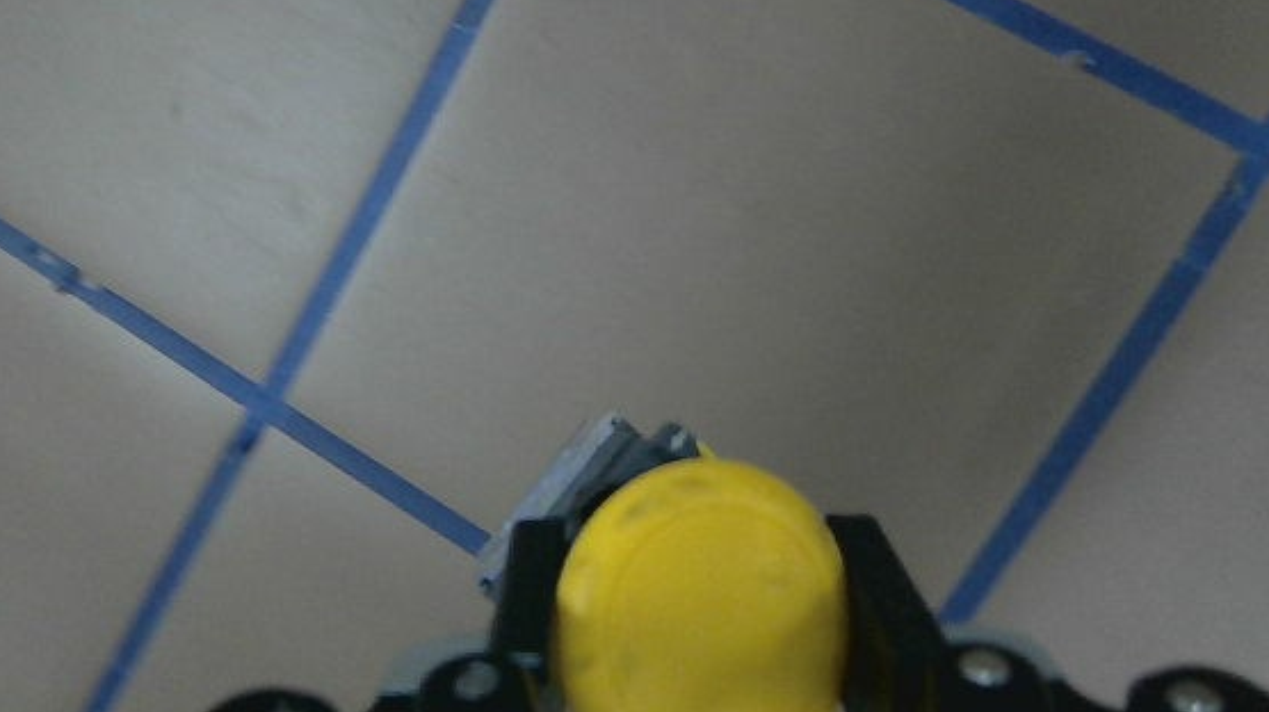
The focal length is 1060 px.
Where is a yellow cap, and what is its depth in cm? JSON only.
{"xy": [699, 594], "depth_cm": 13.4}
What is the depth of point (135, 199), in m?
0.400
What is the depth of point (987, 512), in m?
0.346
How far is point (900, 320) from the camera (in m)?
0.346
